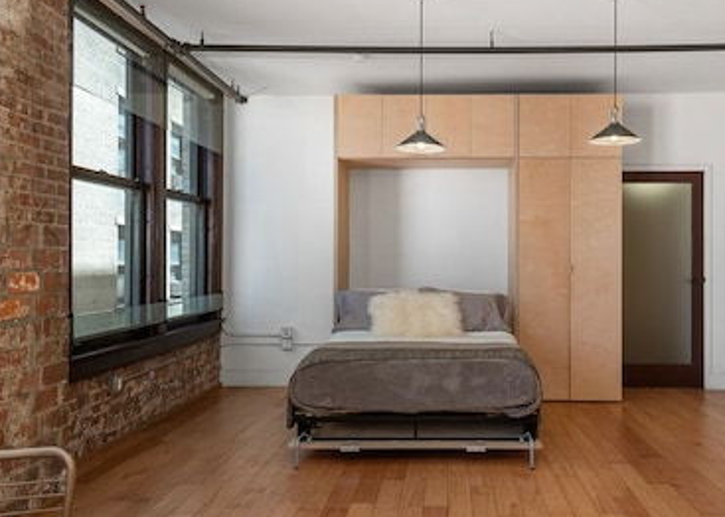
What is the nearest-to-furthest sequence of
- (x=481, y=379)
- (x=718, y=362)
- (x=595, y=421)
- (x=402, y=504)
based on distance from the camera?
1. (x=402, y=504)
2. (x=481, y=379)
3. (x=595, y=421)
4. (x=718, y=362)

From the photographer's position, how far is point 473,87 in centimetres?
606

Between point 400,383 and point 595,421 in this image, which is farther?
point 595,421

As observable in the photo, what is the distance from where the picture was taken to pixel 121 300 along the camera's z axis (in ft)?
14.9

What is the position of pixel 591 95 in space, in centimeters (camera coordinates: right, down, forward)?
(202, -143, 578)

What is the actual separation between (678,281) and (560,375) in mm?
1626

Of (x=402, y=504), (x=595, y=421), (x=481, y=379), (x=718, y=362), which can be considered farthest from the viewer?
(x=718, y=362)

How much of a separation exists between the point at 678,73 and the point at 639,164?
969mm

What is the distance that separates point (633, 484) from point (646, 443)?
0.91 metres

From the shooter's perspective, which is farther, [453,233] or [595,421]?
[453,233]

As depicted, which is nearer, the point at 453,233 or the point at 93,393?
the point at 93,393

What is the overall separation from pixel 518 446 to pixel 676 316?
313 centimetres

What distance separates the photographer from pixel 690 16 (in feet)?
14.1

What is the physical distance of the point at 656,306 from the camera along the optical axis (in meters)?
6.31

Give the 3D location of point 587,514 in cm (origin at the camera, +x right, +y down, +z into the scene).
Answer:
(110, 125, 324)

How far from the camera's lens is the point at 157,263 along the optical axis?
5.02 m

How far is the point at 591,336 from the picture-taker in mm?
5708

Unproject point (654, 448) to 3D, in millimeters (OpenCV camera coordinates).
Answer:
(1917, 1246, 4311)

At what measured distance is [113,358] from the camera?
13.7 feet

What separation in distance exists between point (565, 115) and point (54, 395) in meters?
4.44

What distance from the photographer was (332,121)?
20.9 feet

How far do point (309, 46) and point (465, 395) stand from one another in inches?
111

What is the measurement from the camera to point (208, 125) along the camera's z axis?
602 cm
